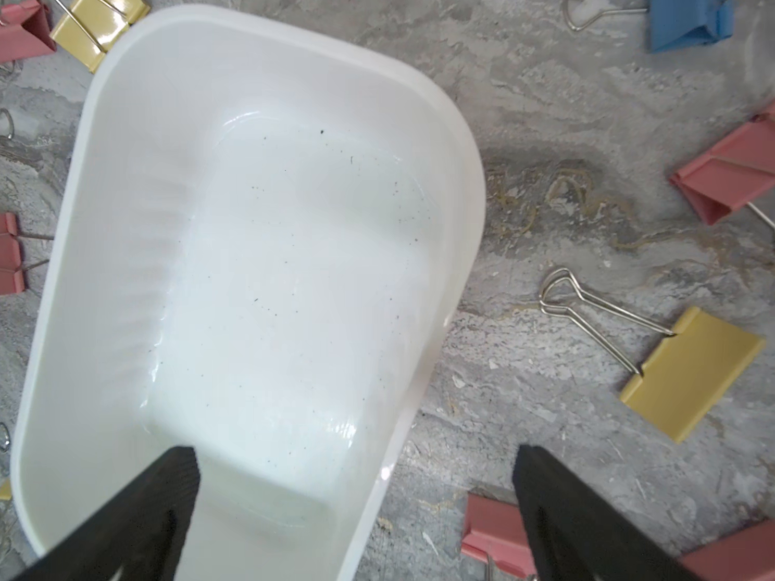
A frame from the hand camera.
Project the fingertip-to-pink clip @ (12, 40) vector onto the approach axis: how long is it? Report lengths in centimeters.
18.8
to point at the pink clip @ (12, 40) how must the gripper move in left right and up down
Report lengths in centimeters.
left: 21.8; up: 10.8
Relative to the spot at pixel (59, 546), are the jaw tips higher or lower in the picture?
higher
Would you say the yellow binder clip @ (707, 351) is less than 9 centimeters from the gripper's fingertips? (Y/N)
N
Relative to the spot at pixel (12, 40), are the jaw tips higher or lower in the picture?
lower
